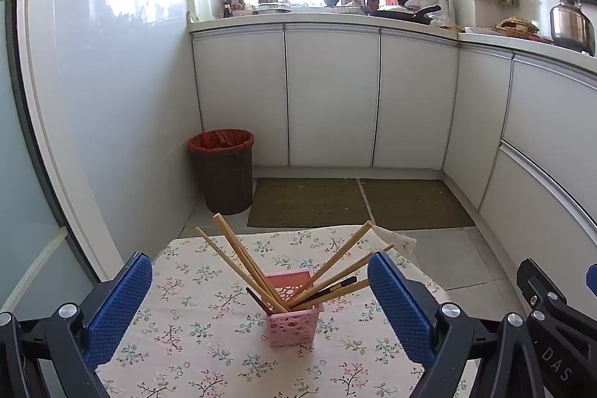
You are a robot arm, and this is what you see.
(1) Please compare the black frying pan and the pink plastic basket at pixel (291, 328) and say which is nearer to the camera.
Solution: The pink plastic basket
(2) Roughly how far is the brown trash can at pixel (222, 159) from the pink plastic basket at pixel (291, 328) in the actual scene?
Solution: About 71.5 cm
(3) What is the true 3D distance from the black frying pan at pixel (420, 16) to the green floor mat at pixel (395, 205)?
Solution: About 87.9 cm
